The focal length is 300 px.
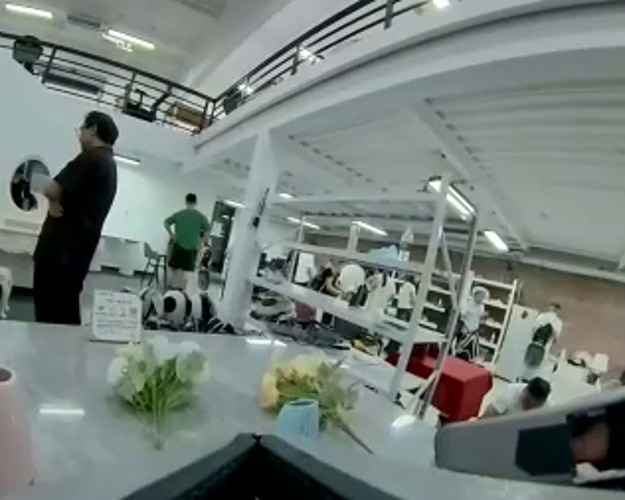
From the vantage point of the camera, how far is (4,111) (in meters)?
2.054

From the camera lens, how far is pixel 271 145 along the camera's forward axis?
10.949ft

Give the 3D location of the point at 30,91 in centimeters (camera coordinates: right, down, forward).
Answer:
(-302.2, -193.4, 230.2)

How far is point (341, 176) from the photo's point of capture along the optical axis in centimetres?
468.2

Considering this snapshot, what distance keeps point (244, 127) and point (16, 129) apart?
8.830 feet

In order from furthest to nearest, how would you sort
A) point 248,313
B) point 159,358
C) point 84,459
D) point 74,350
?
1. point 248,313
2. point 74,350
3. point 159,358
4. point 84,459

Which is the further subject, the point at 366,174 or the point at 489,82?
the point at 366,174

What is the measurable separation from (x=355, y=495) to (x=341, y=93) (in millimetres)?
2782

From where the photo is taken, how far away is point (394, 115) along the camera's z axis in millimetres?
2868

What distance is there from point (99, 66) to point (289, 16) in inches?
124.14

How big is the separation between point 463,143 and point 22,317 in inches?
182.52

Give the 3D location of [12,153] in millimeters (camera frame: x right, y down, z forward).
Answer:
(-3075, -1165, 2181)

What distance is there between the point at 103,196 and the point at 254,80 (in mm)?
3851

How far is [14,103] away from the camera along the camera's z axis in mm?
2144

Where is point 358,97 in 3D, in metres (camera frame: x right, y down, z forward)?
(0.399, -1.231, 2.366)

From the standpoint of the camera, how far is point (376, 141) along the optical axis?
354.0 centimetres

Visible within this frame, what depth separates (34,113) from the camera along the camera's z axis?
93.34 inches

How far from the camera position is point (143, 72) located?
417.4cm

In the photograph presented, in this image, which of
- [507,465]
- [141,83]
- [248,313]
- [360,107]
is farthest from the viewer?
[141,83]

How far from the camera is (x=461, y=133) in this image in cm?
293.0

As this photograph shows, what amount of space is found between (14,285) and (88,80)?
11.931 ft

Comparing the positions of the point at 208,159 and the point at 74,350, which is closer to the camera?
the point at 74,350

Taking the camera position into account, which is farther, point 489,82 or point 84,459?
point 489,82
